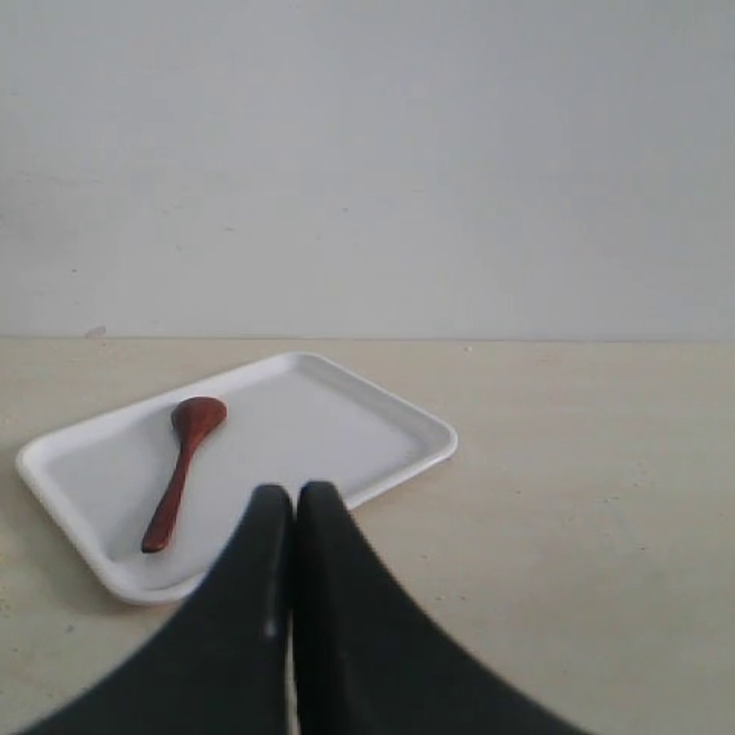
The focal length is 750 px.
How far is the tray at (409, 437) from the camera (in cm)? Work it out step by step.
Real size ≈ 26.5 cm
Edges: (66, 534), (417, 406)
Apparent size = √((417 - 66)² + (534 - 406)²) = 374 px
Depth = focal length × real size / apparent size = 750 × 26.5 / 374 = 53.1 cm
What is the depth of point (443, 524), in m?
0.46
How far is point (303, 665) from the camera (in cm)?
9.4
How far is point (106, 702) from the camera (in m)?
0.06
